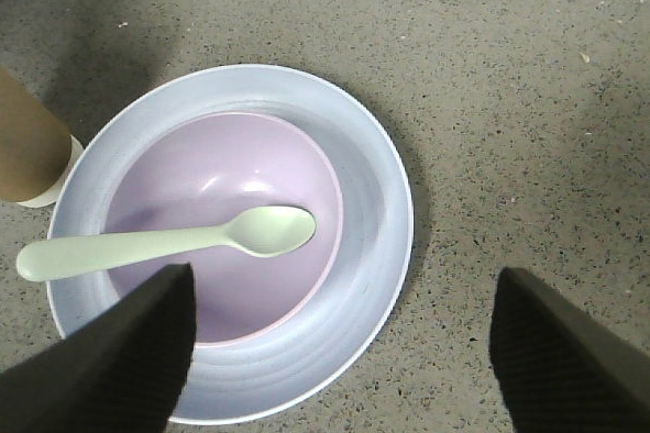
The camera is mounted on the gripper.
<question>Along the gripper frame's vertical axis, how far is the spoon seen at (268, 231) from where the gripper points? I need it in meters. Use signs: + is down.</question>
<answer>0.087</answer>
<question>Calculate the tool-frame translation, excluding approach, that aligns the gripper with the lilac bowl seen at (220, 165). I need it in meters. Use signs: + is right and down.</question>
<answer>-0.081, 0.055</answer>
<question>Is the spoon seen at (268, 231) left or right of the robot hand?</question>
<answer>left</answer>
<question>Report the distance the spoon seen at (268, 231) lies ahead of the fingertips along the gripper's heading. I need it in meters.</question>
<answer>0.196</answer>
